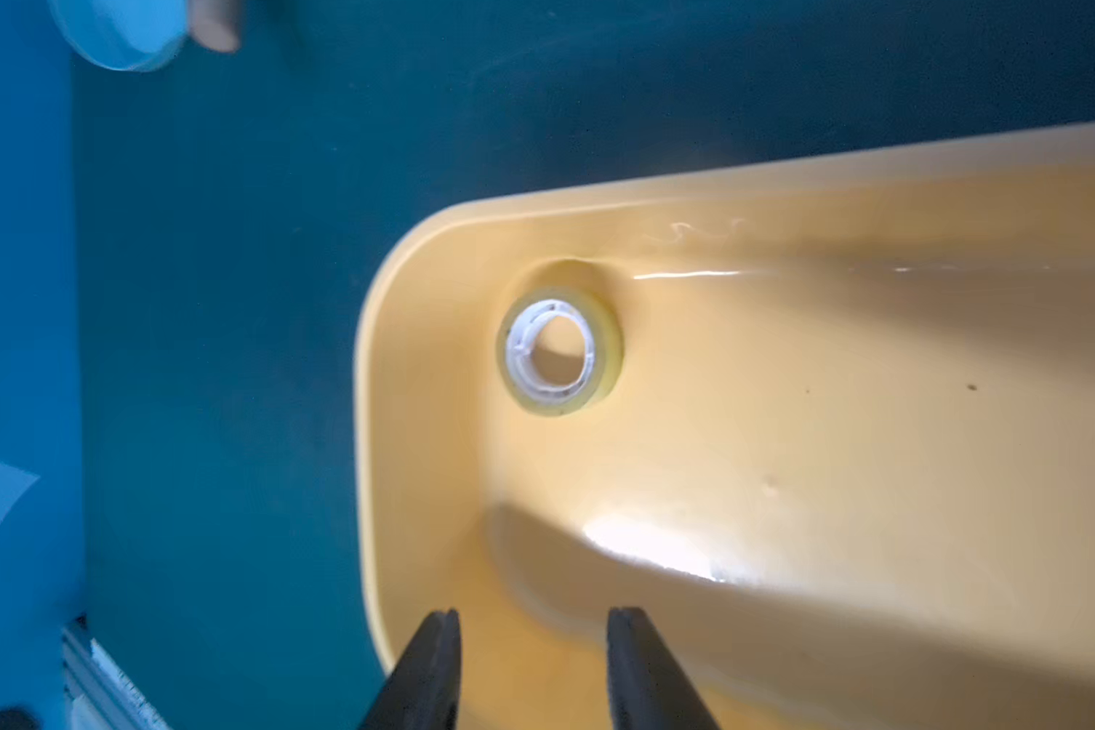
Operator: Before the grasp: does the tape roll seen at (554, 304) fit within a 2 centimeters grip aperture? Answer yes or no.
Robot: No
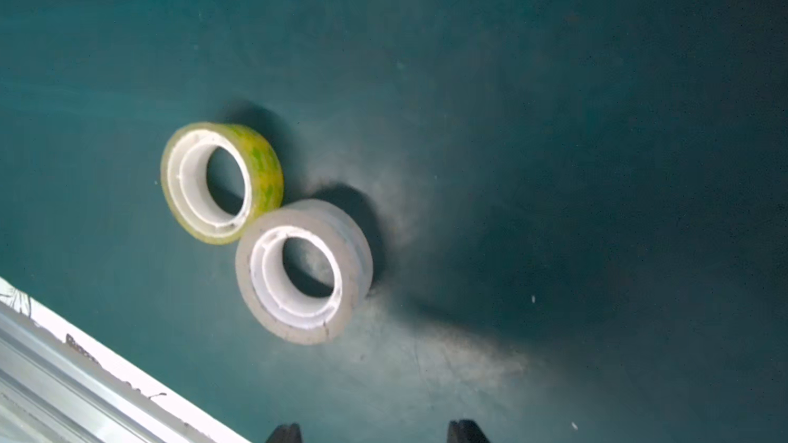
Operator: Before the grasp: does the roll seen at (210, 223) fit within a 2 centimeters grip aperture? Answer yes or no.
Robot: No
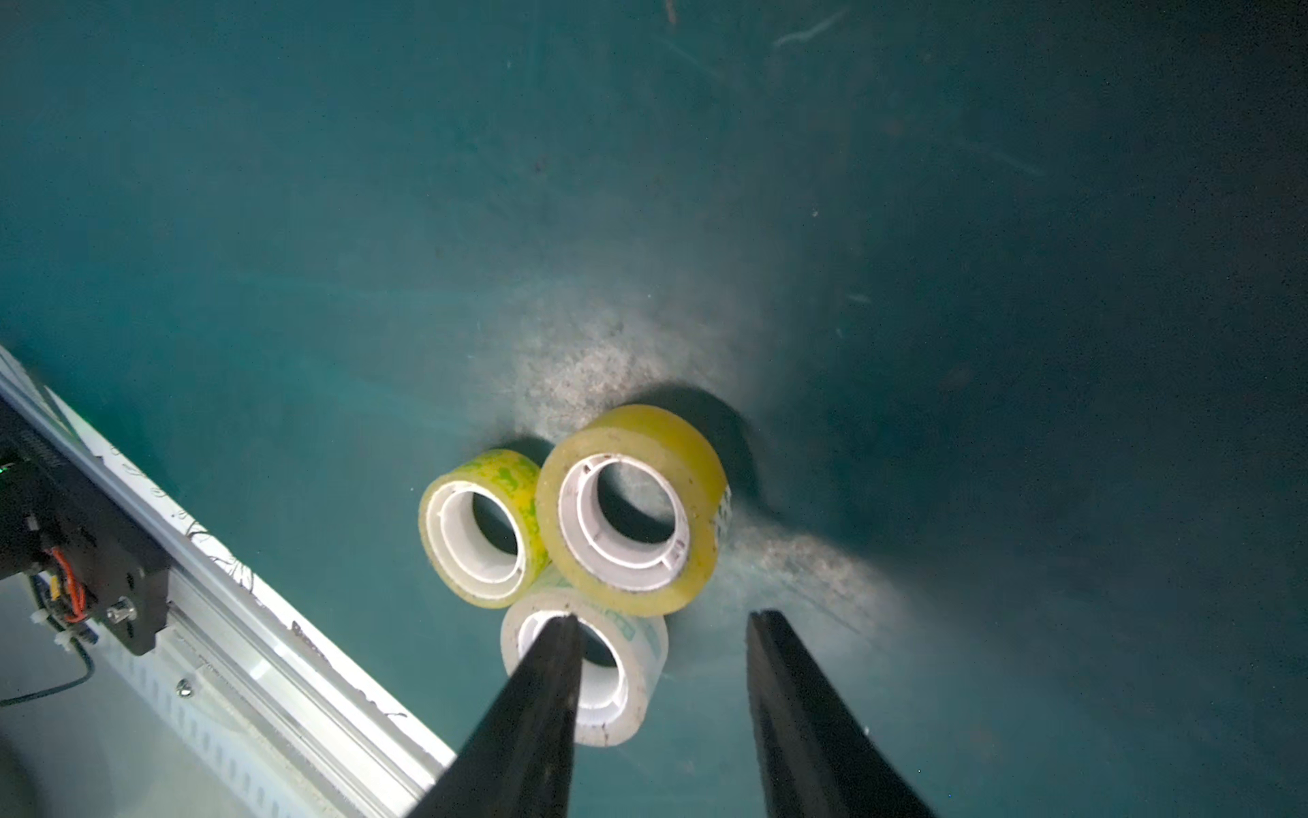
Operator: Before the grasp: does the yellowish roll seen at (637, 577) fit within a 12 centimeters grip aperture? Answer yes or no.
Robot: Yes
